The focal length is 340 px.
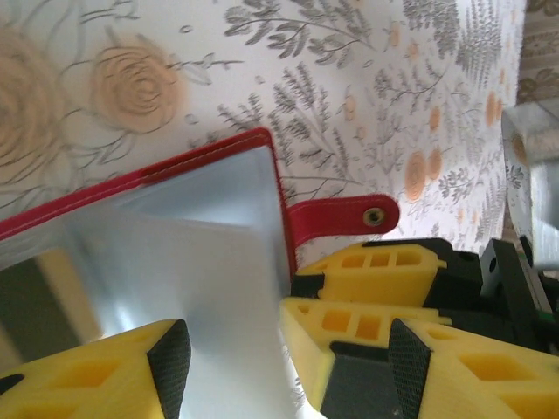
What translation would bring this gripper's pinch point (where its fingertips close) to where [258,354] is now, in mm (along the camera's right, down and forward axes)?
(-13, 32, 62)

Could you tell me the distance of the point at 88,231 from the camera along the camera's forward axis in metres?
0.099

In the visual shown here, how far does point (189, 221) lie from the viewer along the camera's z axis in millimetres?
121

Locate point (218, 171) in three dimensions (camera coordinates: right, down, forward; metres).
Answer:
(-0.024, -0.014, 0.127)

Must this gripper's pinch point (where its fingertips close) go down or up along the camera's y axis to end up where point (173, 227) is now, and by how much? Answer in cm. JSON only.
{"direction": "up", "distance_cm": 2.8}

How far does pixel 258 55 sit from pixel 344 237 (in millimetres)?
113

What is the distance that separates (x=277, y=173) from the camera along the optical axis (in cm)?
15.1

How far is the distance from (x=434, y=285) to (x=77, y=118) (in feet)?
0.450

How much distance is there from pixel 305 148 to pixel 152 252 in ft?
0.293

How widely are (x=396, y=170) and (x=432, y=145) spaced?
7.0cm

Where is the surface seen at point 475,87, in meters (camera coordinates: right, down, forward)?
(0.202, -0.128, 0.352)

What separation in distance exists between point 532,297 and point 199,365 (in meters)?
0.124

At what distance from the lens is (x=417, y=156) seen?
0.266m

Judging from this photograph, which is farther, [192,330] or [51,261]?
[192,330]

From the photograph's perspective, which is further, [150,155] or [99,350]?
[150,155]

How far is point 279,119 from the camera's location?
15.3 cm

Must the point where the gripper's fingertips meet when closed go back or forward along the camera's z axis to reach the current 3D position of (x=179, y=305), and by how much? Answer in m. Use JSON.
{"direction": "forward", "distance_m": 0.029}

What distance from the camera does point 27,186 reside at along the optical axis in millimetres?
89

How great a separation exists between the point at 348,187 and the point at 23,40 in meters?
0.158

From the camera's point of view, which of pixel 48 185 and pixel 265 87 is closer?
pixel 48 185

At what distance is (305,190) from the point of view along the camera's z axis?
0.172 metres

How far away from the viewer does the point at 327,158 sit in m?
0.182

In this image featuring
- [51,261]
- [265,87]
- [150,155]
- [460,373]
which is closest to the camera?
[460,373]

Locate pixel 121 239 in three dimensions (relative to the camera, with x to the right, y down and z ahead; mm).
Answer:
(-50, 9, 106)

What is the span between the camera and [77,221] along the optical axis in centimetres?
9.7

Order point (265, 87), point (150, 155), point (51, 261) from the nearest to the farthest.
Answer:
point (51, 261) → point (150, 155) → point (265, 87)

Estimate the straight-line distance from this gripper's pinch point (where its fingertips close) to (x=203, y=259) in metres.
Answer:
0.048
